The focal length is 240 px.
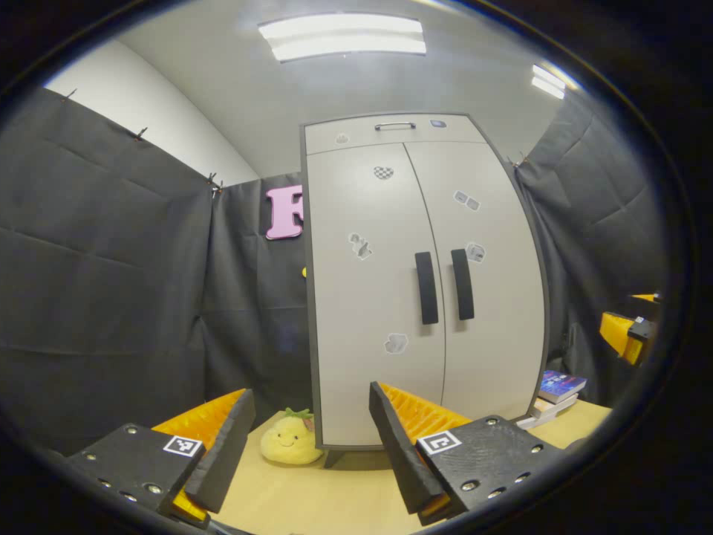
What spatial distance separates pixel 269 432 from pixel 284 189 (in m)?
1.277

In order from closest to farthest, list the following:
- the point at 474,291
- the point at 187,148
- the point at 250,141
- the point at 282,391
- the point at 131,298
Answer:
1. the point at 474,291
2. the point at 131,298
3. the point at 282,391
4. the point at 187,148
5. the point at 250,141

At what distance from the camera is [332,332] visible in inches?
18.55

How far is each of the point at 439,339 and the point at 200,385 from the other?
109.1 cm

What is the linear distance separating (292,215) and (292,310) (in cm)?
54.7

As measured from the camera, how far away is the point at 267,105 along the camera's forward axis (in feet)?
5.440

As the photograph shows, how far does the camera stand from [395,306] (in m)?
0.466

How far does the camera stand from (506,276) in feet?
1.464

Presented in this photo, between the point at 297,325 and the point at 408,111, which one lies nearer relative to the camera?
the point at 408,111

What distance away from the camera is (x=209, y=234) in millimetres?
1099

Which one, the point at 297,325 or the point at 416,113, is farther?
the point at 297,325

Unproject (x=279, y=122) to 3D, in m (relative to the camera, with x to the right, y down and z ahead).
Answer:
(-0.697, -1.721, 1.936)

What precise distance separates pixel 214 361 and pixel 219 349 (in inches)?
3.25

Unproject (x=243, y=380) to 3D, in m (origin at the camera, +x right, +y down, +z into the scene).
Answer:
(-0.538, 0.657, 0.971)

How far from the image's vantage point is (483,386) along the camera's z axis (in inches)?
15.68

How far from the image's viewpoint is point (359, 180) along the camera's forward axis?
0.537 meters

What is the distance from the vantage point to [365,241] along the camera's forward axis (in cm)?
50.1
